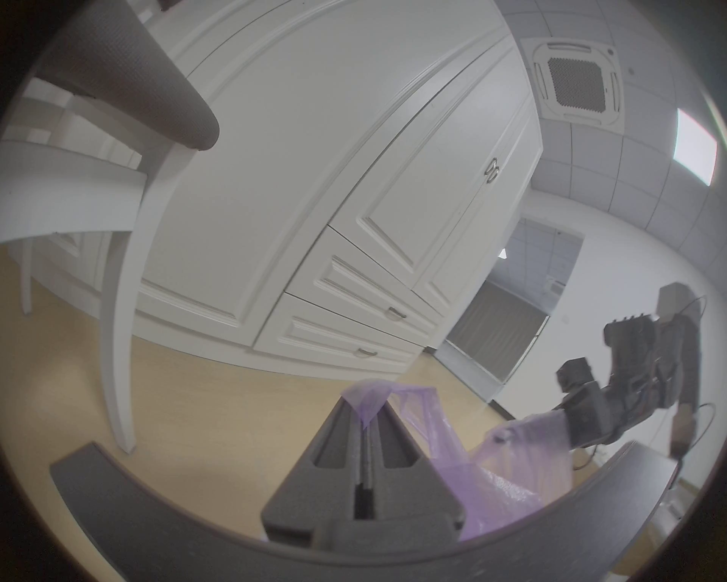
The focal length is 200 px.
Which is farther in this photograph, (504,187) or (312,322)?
(504,187)

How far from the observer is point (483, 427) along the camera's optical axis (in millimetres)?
1112

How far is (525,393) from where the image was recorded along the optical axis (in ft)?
5.129

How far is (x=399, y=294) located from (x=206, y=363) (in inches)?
23.99

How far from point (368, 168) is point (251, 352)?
21.48 inches

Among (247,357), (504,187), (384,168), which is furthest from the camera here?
(504,187)

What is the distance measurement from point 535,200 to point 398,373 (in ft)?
10.262

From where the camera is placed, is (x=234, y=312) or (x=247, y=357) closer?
(x=234, y=312)

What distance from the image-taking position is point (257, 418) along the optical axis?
1.217 ft

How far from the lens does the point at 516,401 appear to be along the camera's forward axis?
1592mm

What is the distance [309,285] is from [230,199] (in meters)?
0.258

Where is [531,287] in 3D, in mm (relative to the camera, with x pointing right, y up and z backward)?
(4671, 118, -4415)

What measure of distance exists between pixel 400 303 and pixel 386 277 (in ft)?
0.464

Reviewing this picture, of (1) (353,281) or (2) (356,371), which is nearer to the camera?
(1) (353,281)

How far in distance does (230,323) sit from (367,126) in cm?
53.8

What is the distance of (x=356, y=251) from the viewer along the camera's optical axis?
494 mm

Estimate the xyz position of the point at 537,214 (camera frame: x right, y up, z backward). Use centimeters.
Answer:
(243.6, 108.1, -206.3)

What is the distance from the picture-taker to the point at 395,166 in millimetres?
435

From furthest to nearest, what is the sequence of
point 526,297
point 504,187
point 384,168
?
point 526,297 → point 504,187 → point 384,168

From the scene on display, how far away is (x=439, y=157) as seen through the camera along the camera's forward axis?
48.5 centimetres

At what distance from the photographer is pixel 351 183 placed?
402 mm

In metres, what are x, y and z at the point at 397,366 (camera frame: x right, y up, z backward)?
(0.166, -0.367, -0.926)

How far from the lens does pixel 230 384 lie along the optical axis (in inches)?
15.78
